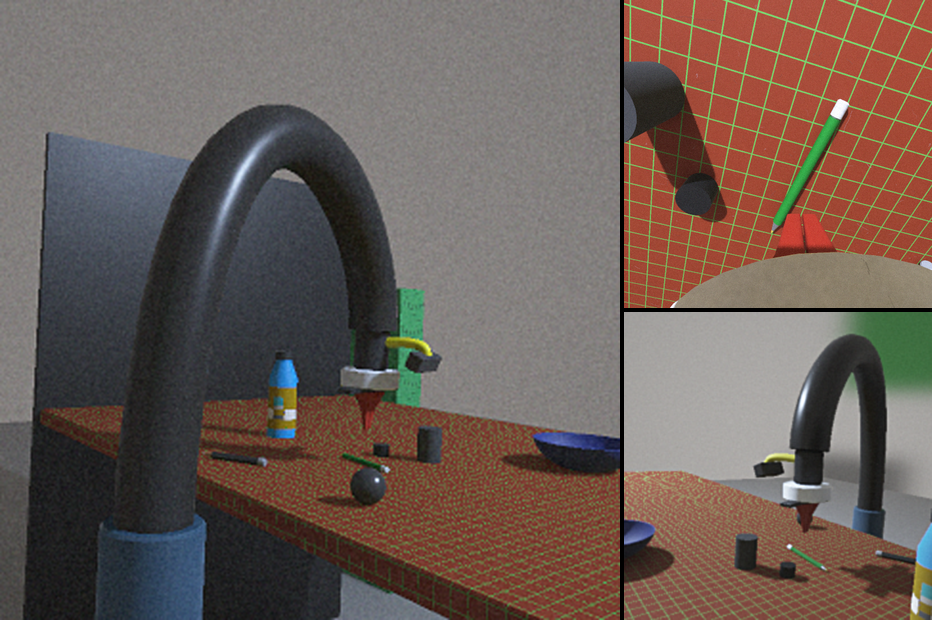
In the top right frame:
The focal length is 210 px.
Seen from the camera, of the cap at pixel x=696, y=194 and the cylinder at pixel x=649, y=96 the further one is the cap.
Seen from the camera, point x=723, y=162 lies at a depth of 154 mm.
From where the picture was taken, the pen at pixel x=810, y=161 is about 144 mm away.
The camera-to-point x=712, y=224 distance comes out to 177 mm.
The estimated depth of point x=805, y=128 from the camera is 142 mm.
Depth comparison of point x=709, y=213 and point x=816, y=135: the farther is point x=709, y=213.
